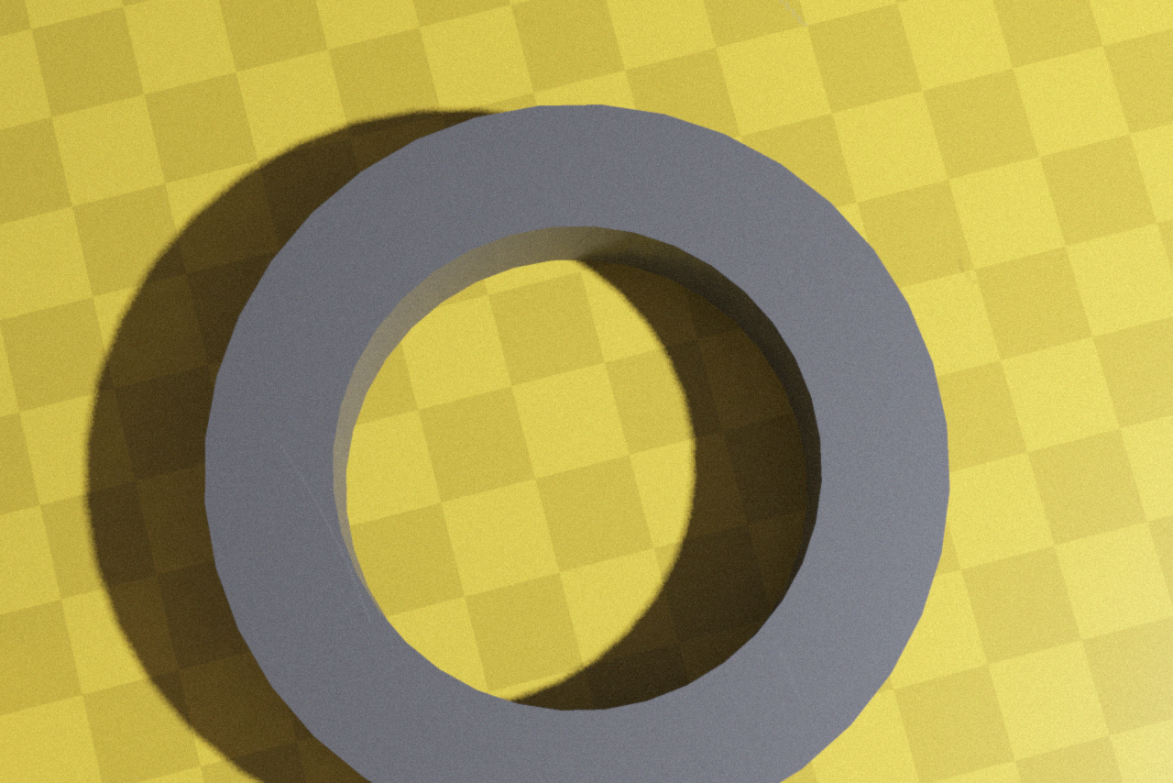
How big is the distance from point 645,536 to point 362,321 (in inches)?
2.35

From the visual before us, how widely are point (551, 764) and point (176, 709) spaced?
0.07 meters

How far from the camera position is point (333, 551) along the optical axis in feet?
1.27

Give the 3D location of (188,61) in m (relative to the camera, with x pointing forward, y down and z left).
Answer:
(0.426, -0.056, 0.067)

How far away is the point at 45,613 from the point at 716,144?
0.435 feet

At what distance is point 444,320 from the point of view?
1.375ft

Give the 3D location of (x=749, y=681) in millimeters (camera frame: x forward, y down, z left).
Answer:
(385, 44, -25)

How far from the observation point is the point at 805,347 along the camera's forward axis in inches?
15.52

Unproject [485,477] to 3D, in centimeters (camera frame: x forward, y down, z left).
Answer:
(41.5, 1.4, 1.7)

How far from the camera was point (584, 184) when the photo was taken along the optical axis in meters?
0.40

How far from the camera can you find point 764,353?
417 mm

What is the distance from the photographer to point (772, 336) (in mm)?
402

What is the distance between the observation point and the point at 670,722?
384mm

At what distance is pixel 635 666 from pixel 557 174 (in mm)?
81

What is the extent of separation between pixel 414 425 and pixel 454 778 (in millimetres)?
63

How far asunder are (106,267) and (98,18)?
0.142 ft

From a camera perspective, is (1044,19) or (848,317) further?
(1044,19)

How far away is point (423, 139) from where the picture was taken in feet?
1.31

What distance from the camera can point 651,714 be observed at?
38.4 cm

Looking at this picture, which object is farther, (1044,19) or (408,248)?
(1044,19)

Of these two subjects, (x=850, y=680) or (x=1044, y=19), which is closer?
(x=850, y=680)
